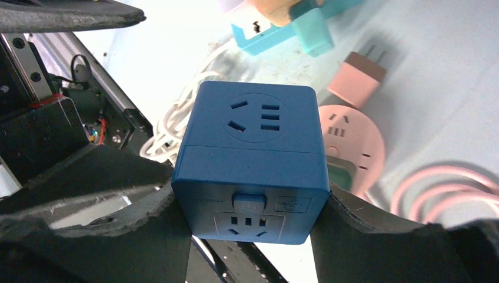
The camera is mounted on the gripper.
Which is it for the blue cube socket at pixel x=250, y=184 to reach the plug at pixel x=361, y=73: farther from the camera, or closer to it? Farther
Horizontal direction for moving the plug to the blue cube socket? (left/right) Left
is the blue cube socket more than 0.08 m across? No
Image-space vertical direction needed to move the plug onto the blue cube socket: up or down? Down
